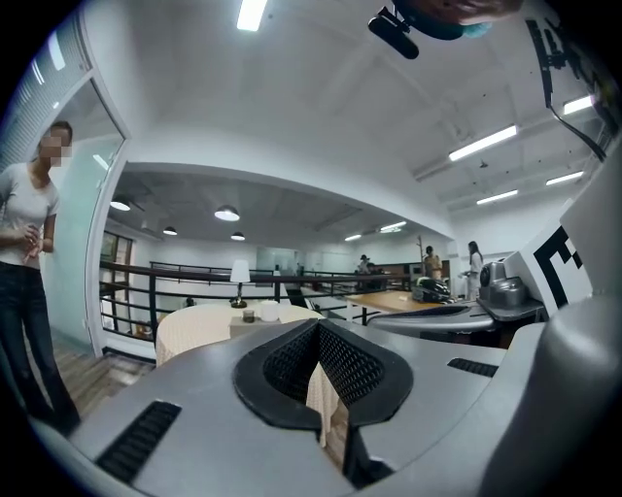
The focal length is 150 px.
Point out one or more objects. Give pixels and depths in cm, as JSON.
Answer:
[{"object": "white cup", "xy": [268, 310], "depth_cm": 64.6}]

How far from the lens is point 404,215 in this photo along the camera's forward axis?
263.5 cm

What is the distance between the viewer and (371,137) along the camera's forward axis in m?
2.47

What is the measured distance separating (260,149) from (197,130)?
0.89 meters

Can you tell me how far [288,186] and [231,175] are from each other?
70.5cm

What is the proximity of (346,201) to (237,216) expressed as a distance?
7.264ft

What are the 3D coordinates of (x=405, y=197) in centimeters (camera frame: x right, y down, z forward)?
(200.3, -109.3, 282.2)

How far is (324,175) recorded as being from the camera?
1.93 meters

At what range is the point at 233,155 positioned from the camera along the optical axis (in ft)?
4.69

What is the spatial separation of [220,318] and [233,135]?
2049 mm

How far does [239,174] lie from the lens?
1492mm

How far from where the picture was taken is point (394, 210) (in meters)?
2.50

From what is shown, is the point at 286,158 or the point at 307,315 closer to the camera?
the point at 307,315

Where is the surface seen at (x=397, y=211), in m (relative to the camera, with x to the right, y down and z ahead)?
(1.605, -0.696, 2.550)

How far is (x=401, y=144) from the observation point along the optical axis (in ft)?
8.11

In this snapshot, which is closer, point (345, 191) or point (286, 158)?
point (286, 158)

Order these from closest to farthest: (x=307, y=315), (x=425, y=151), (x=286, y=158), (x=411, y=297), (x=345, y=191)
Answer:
(x=307, y=315) → (x=411, y=297) → (x=286, y=158) → (x=345, y=191) → (x=425, y=151)

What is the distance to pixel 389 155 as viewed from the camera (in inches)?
112.29
